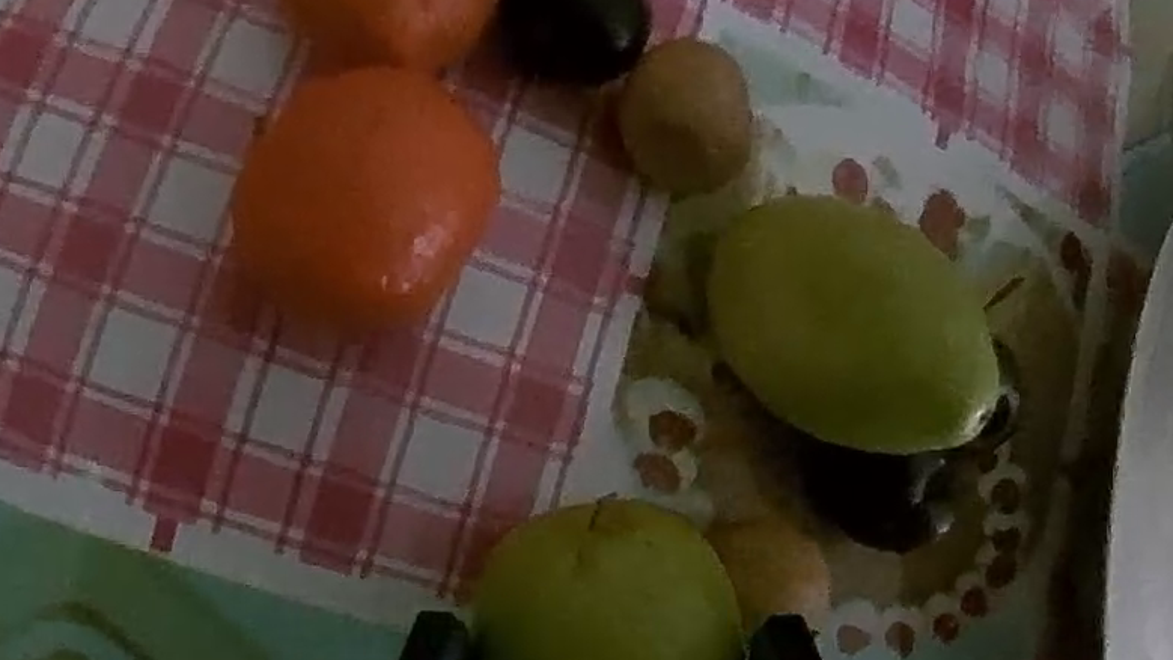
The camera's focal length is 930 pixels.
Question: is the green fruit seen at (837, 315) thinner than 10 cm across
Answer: yes

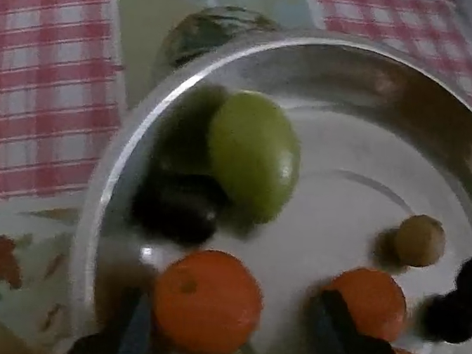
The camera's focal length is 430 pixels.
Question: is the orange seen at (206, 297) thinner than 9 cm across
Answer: yes

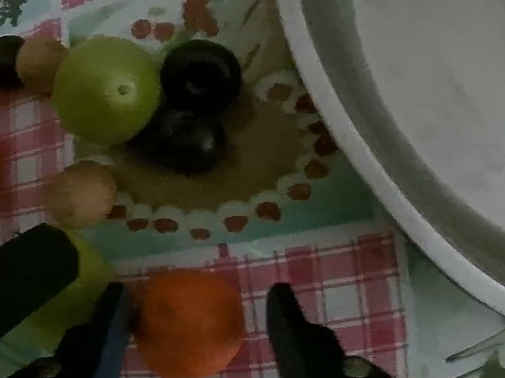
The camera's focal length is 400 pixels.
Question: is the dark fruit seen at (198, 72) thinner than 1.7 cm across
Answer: no

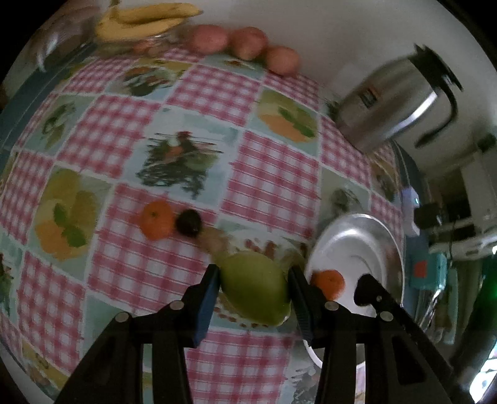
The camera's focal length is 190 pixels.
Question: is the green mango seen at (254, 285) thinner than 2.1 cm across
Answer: no

